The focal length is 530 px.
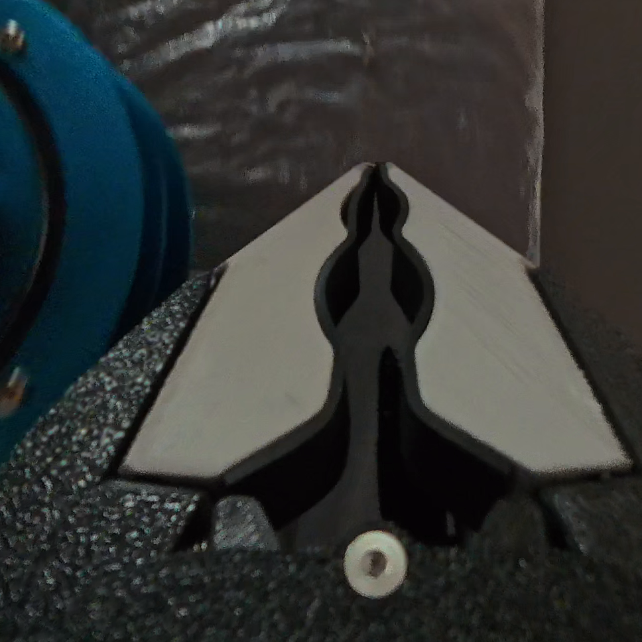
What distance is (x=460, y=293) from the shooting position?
0.088 metres

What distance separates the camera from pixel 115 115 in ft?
0.359

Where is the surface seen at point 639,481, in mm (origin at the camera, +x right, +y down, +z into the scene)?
(38, 18, 63)

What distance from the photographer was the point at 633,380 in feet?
0.239

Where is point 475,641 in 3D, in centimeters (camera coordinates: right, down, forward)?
(1.4, 2.7, 5.1)

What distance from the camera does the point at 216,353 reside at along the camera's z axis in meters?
0.084

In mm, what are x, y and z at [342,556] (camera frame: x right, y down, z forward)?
(3, 22, 58)

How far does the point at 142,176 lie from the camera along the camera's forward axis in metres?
0.111

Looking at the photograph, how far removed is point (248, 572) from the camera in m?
0.058

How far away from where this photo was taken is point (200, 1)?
0.609 ft

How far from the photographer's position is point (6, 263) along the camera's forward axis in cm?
11.1

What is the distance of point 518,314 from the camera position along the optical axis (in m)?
0.084
